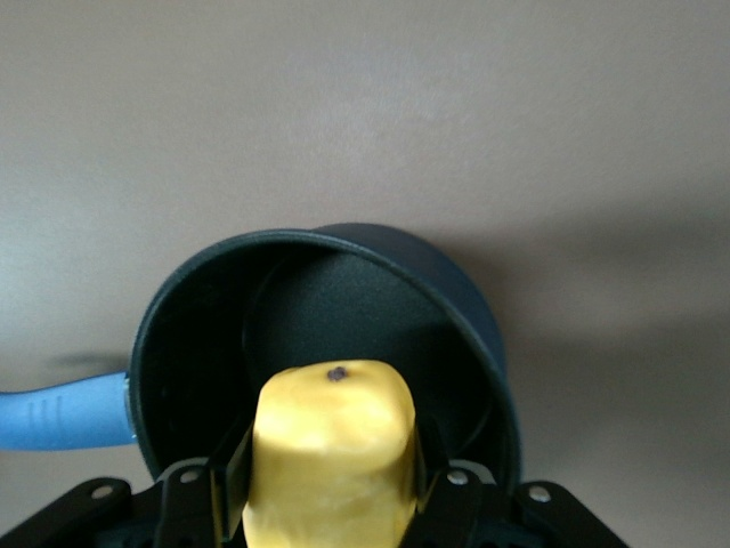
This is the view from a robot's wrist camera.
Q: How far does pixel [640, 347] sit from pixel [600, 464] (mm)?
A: 67
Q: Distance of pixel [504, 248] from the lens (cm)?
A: 22.4
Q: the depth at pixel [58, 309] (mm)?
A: 321
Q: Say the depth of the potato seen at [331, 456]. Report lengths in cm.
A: 12.7
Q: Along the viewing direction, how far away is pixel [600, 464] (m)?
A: 0.230
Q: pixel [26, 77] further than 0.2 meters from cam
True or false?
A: True
